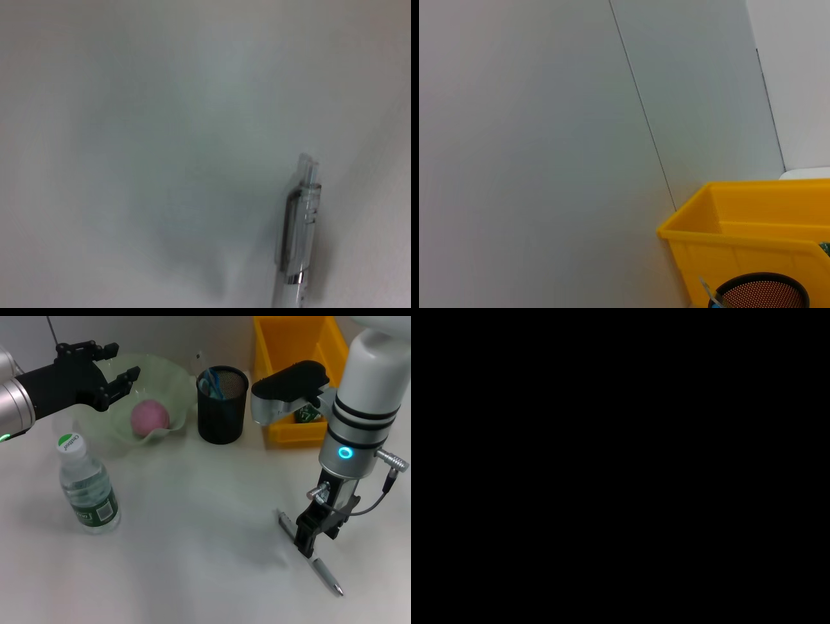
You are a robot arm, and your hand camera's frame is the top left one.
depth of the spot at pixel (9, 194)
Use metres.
0.213 m.
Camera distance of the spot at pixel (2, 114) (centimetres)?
21.0 cm.
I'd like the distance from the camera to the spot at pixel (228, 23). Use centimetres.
19.5 cm.
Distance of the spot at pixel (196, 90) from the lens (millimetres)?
199 mm.
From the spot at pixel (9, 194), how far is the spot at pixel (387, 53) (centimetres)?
20.9 cm.
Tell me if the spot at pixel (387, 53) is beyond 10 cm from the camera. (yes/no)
Yes.
